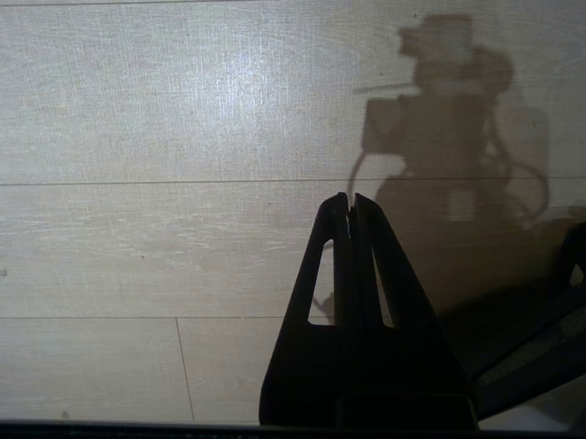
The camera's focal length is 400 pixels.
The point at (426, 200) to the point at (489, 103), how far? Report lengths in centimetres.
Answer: 13.0 cm
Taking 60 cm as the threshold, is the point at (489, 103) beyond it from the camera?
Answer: no
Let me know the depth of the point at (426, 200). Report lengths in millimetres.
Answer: 480 mm
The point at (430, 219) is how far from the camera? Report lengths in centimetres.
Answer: 48.8 cm
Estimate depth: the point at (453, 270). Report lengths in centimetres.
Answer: 51.1 cm
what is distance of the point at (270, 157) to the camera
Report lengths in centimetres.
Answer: 47.3 cm
